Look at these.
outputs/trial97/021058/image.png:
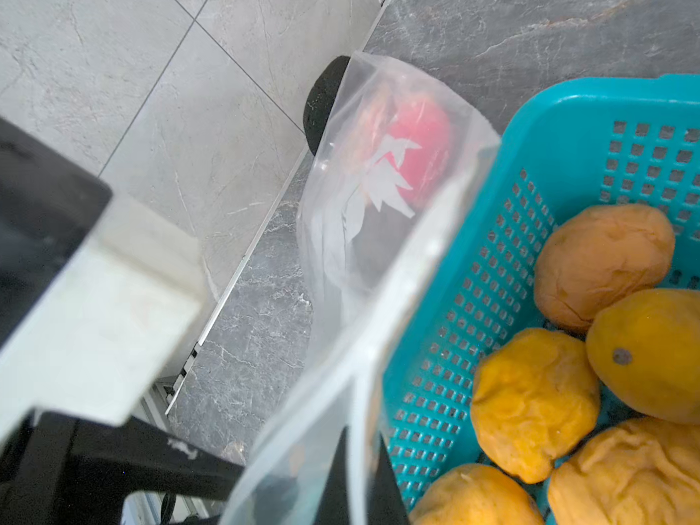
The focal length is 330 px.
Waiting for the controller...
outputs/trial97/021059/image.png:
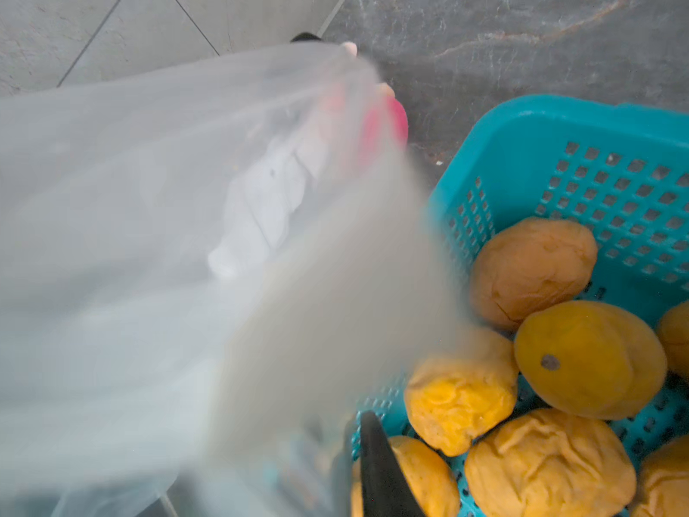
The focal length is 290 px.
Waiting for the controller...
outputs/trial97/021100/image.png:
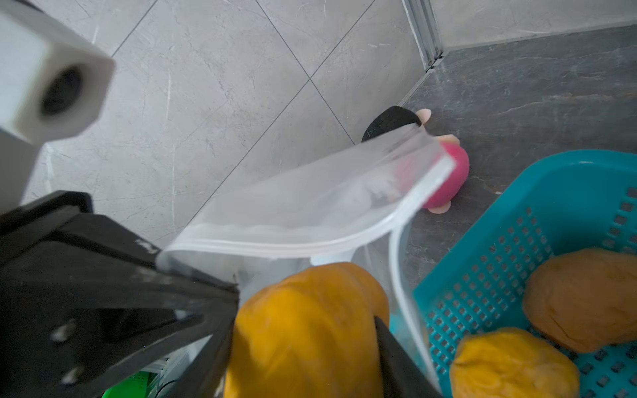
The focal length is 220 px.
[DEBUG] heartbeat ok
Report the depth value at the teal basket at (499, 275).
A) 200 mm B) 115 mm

A)

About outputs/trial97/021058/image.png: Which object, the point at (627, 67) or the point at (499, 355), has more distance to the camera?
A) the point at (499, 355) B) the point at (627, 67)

B)

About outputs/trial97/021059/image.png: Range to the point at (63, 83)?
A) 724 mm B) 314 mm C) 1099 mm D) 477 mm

B)

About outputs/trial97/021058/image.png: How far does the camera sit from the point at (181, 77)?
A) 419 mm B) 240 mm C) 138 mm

A)

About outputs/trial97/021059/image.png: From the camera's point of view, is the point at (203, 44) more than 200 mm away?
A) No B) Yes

B)

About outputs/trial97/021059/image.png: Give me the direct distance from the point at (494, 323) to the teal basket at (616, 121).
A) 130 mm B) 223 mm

A)

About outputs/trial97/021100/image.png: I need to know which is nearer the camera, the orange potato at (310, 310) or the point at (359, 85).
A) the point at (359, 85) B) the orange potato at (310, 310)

B)

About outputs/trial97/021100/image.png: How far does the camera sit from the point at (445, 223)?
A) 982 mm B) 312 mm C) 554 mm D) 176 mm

B)

